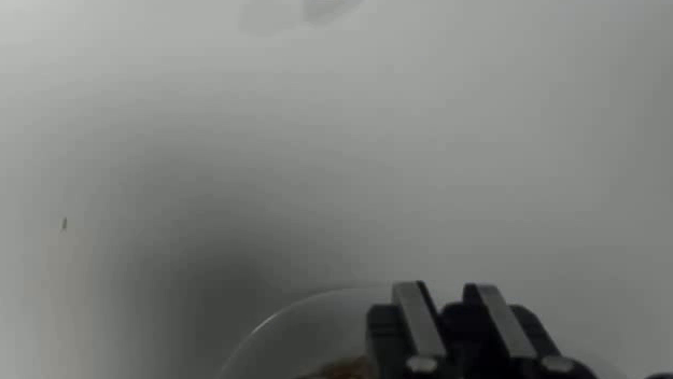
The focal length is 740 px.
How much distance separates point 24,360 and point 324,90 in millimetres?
217

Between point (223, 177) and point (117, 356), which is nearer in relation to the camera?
point (117, 356)

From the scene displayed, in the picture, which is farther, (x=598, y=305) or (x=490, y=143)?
(x=490, y=143)

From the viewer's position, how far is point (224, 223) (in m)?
0.390

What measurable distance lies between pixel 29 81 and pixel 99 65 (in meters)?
0.042

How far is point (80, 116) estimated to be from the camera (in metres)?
0.420

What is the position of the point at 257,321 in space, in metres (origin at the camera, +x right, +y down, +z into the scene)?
(-0.040, 0.067, 0.367)

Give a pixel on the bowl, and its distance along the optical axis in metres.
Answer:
(247, 352), 0.360 metres

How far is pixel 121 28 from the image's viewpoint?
44.6cm

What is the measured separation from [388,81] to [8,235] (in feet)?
0.743

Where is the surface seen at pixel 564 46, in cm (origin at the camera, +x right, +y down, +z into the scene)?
(13.0, -8.0, 43.5)

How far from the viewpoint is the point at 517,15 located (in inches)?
17.54

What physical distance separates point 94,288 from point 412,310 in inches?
10.61

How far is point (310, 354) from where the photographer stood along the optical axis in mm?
359

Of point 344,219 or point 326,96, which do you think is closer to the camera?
point 344,219

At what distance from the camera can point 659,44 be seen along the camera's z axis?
43.5cm

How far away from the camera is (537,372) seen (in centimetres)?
12.5

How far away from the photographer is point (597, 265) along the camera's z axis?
0.378 meters
